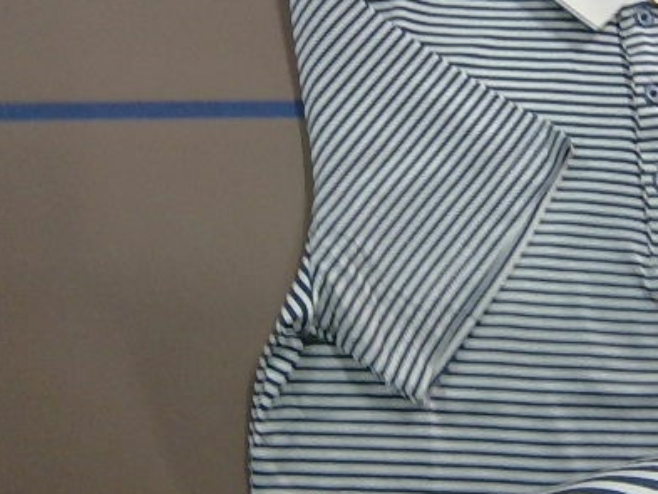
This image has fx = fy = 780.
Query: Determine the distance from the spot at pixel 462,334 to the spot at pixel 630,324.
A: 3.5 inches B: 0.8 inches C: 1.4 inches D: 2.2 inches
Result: A
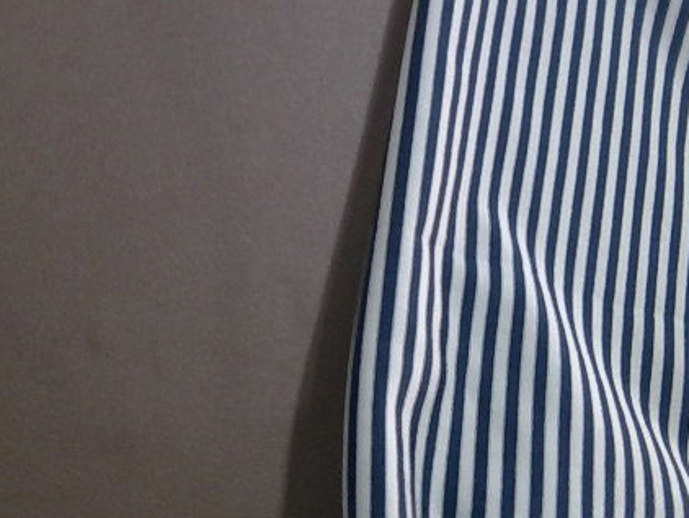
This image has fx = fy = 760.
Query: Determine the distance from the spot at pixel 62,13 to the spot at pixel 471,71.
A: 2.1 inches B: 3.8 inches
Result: B
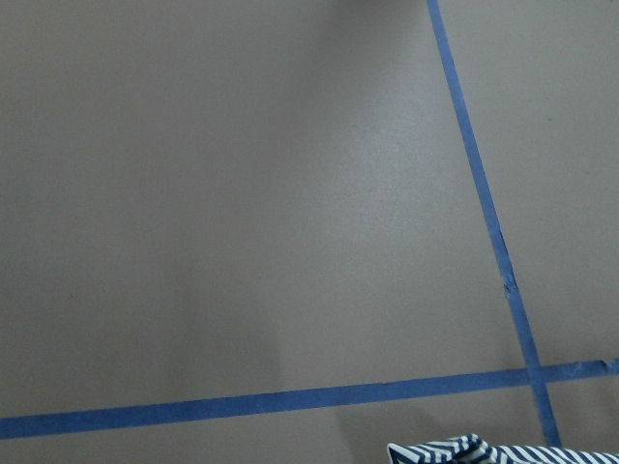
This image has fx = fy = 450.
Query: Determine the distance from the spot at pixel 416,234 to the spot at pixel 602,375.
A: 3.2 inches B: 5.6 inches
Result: B
